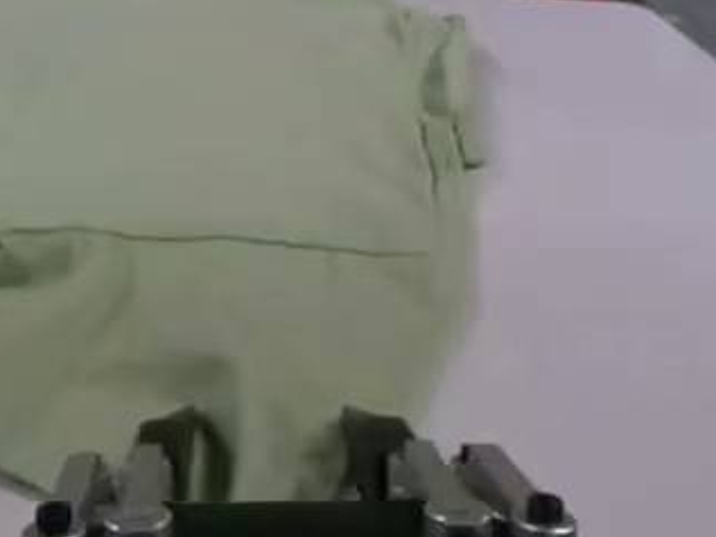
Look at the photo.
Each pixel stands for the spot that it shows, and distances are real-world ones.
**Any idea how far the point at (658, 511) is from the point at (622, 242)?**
135mm

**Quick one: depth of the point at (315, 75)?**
418mm

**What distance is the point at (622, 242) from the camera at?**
325mm

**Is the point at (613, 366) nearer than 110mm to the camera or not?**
no

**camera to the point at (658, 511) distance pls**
218mm

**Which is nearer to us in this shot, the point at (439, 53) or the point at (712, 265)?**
the point at (712, 265)

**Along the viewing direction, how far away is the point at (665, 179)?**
373mm

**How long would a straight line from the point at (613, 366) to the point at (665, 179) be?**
145mm

